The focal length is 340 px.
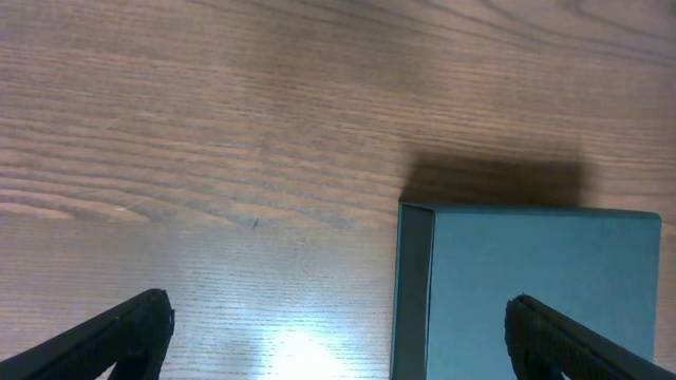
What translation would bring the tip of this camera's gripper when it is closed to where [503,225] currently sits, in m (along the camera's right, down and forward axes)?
(0.124, -0.007, 0.165)

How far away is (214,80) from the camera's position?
304mm

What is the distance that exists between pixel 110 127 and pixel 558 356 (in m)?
0.340

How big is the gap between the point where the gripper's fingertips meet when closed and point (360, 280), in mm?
242

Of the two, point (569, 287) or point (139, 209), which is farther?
point (139, 209)

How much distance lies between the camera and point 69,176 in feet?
0.942

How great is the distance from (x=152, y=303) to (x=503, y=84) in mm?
366

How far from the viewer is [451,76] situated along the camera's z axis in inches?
13.41

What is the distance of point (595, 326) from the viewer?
272 mm

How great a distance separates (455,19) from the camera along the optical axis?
0.339 metres

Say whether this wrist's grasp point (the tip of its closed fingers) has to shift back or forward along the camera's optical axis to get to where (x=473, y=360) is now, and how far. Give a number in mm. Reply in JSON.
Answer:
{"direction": "forward", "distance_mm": 161}

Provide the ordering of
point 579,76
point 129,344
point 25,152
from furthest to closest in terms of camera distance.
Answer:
point 579,76, point 25,152, point 129,344

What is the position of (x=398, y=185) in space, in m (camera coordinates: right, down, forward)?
(0.056, -0.005, 0.335)

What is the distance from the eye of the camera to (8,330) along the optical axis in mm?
282

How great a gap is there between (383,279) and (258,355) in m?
0.137

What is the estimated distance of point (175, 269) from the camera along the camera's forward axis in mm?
303

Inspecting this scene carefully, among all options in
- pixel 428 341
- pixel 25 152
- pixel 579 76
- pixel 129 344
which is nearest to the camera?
pixel 129 344

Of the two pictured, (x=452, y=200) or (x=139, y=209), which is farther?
(x=452, y=200)

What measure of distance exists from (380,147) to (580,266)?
19.3cm

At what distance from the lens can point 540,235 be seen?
26.5 centimetres

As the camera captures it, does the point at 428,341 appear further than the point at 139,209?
No

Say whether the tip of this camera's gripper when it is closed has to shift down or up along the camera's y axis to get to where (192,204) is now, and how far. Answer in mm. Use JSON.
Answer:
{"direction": "up", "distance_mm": 21}

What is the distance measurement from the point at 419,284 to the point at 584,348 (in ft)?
0.686

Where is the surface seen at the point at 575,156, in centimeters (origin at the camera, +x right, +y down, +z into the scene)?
(25.2, -3.6, 36.7)

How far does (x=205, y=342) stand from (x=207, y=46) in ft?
0.869

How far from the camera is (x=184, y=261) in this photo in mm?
304

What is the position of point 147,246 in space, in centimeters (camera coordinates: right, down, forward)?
(-17.0, 4.9, 29.8)
